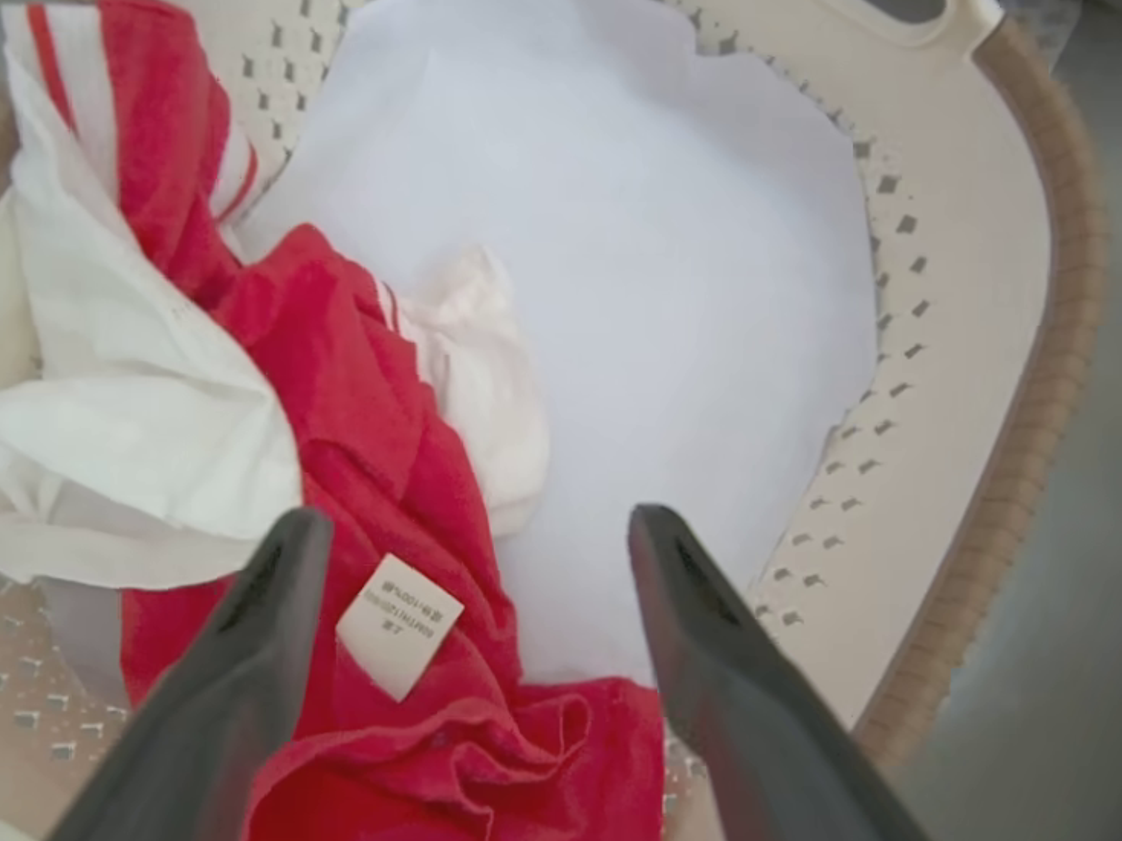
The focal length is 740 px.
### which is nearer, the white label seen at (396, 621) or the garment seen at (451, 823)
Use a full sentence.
Looking at the white label seen at (396, 621) and the garment seen at (451, 823), what sits nearer the lens is the garment.

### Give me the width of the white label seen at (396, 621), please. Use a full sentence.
The estimated width of the white label seen at (396, 621) is 0.026 meters.

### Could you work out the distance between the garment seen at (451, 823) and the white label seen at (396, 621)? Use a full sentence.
The distance of the garment seen at (451, 823) from the white label seen at (396, 621) is about 0.053 meters.

